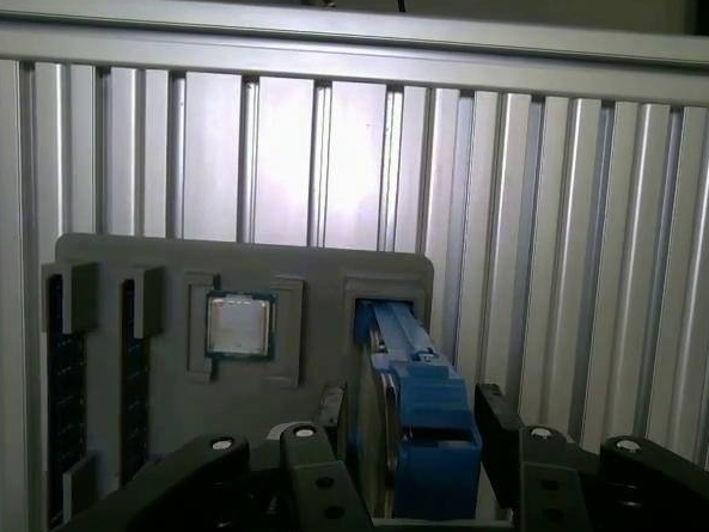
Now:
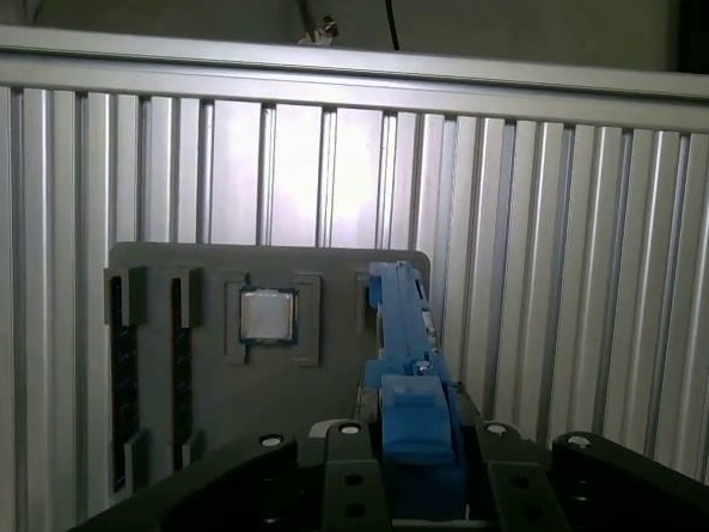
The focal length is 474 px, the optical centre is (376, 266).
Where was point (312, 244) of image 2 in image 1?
[303, 243]
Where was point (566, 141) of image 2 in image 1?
[603, 121]
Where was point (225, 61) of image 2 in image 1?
[199, 25]
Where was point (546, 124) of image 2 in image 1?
[581, 101]
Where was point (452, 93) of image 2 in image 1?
[469, 64]
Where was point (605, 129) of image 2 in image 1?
[650, 107]
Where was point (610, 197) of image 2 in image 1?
[655, 187]
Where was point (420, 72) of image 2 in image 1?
[430, 38]
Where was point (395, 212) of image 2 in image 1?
[400, 204]
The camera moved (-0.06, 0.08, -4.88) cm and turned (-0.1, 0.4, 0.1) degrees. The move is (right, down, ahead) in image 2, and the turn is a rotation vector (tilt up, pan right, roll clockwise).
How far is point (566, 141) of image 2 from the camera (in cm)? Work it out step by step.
Match in image 1: (603, 121)
Lens distortion: small
Corrected for the turn = (603, 121) rotated by (0.1, -0.4, -0.1) degrees = (599, 120)
Parallax in x = 599 - 566 = 33 px
Pixels from centre = 599 - 376 = 223 px
Depth = (focal length · move right - pixels from centre · move ahead) / parallax = (474 · (-0.06) - 223 · (-4.88)) / 33 = (-28.44 - (-1088.24)) / 33 = 1059.8 / 33 = 32.1 cm
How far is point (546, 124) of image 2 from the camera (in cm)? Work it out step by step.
Match in image 1: (581, 101)
Lens distortion: small
Corrected for the turn = (581, 101) rotated by (0.1, -0.4, -0.1) degrees = (577, 100)
Parallax in x = 577 - 546 = 31 px
Pixels from centre = 577 - 376 = 201 px
Depth = (focal length · move right - pixels from centre · move ahead) / parallax = (474 · (-0.06) - 201 · (-4.88)) / 31 = (-28.44 - (-980.88)) / 31 = 952.44 / 31 = 30.7 cm
